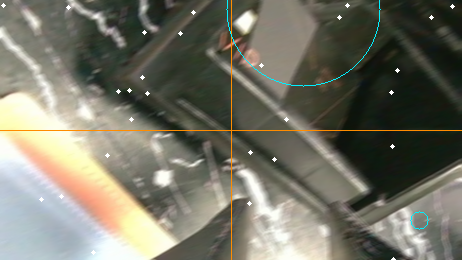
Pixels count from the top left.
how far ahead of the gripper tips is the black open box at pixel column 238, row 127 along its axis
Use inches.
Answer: Approximately 0.8 in.
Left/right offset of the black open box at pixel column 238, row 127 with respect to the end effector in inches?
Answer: Left: 0.7 in.
